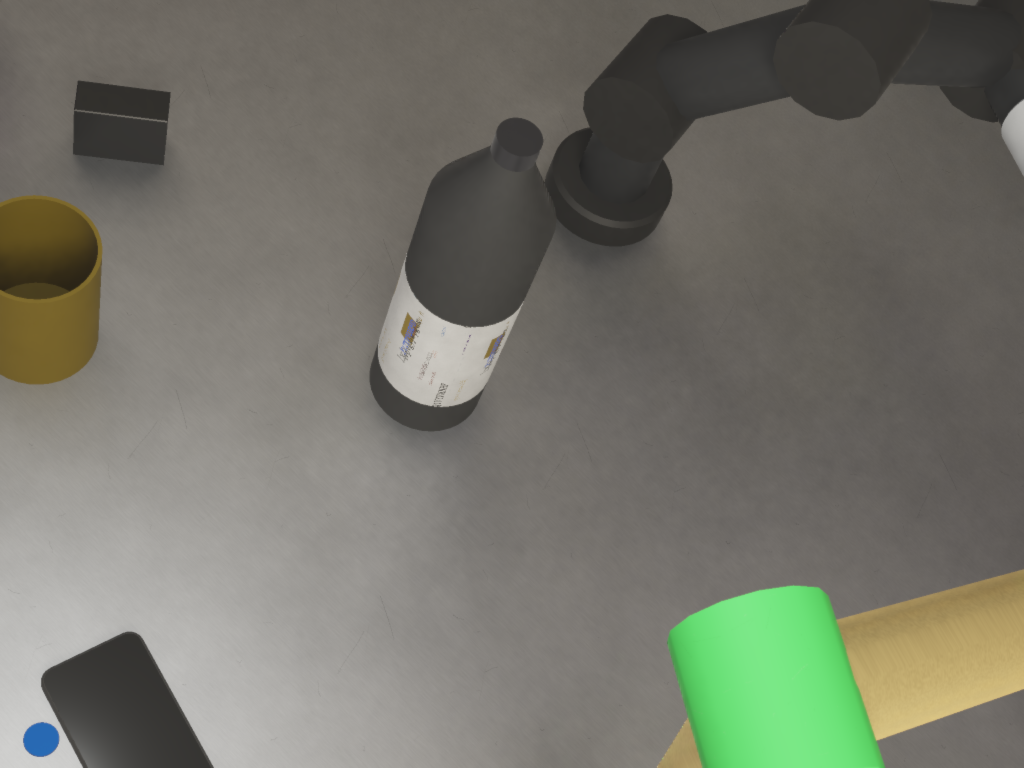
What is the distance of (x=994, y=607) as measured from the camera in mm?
729

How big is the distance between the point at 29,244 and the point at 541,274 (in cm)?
40.7

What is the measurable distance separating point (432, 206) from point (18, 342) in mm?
316

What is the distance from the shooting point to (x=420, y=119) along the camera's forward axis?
4.678 ft

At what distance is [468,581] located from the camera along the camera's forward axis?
1.23 metres

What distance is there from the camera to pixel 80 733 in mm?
1100

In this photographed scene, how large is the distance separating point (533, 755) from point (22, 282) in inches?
20.21

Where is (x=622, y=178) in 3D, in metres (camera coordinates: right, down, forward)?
(0.089, -0.166, 1.357)

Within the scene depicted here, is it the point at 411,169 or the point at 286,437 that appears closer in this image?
the point at 286,437

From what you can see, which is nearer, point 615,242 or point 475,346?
point 475,346

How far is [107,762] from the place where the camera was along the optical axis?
1.09 m

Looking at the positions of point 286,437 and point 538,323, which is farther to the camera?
point 538,323

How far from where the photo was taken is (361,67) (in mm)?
1438

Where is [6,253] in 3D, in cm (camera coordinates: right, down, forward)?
(-36.4, -9.4, 121.1)

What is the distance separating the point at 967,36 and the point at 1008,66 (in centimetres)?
8.0

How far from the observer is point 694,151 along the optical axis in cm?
148.0

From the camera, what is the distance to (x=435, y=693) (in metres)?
1.18
